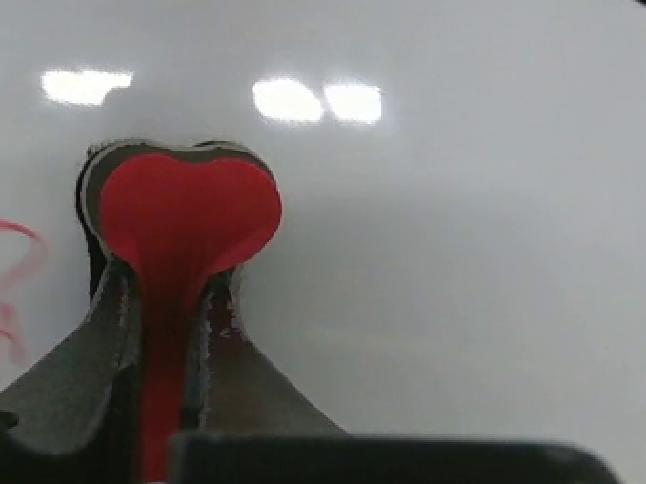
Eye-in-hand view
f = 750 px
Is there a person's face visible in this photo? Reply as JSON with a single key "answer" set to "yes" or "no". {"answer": "no"}
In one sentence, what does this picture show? It shows a close-up of a dark gripper and a bright red, rounded shape in front of a glossy whiteboard-like surface.
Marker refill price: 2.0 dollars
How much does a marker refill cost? A marker refill costs 2.0 dollars.
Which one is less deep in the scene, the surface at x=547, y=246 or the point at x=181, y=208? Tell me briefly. Looks like the point at x=181, y=208.
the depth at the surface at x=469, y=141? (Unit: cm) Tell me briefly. Depth: 17.1 cm.
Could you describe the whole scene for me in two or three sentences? A dark gripper with a bright red, rounded, two-lobed shape at its front reaches up from the bottom against a smooth, pale grey-white surface. Bright patches of reflected light shine near the top, and a few red marks are visible at the left edge.
